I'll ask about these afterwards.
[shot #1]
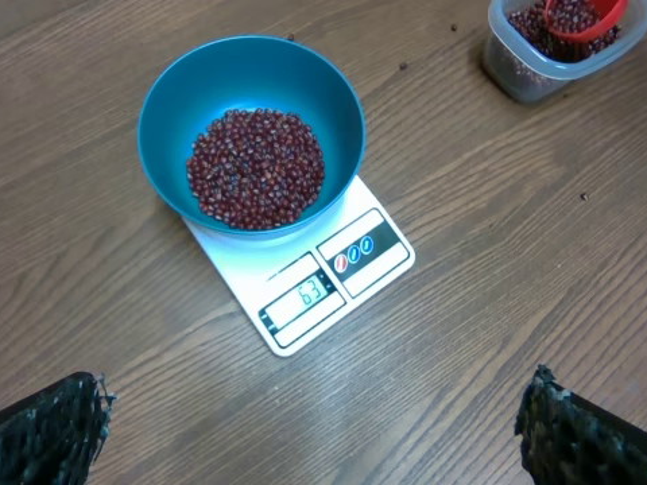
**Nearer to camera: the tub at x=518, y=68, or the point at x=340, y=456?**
the point at x=340, y=456

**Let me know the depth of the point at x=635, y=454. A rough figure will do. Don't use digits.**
six centimetres

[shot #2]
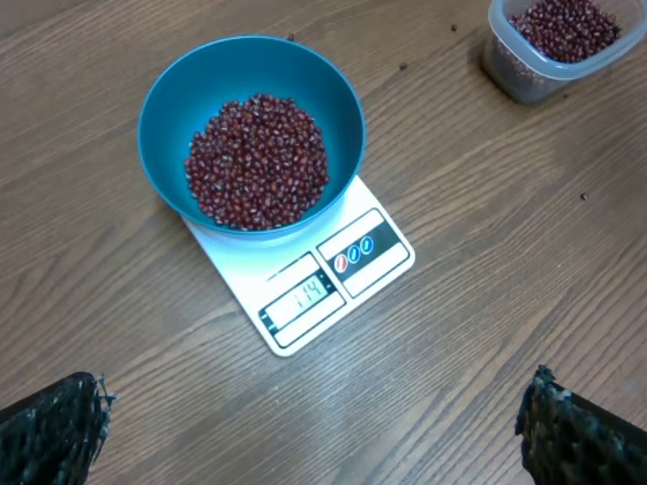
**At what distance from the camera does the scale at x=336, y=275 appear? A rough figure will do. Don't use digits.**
thirty-eight centimetres

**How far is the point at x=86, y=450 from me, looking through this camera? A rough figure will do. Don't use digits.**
nine centimetres

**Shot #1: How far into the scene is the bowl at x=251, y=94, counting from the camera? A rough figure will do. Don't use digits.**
thirty-nine centimetres

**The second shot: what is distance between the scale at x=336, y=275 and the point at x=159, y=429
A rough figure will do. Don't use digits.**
nineteen centimetres

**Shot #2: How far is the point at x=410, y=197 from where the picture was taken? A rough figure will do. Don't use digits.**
forty-three centimetres

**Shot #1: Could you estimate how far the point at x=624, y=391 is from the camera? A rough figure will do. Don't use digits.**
thirty-nine centimetres

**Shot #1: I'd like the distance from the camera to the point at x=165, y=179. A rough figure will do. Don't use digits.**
thirty-three centimetres

